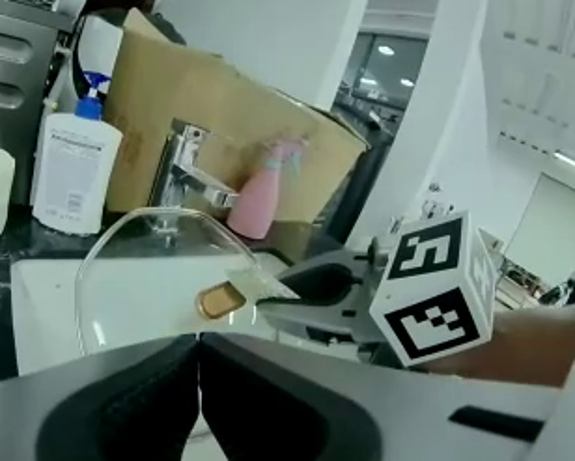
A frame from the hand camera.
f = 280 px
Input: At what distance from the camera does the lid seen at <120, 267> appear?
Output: 30.8 cm
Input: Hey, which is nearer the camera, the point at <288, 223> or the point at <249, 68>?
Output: The point at <288, 223>
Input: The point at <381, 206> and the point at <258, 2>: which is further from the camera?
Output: The point at <381, 206>
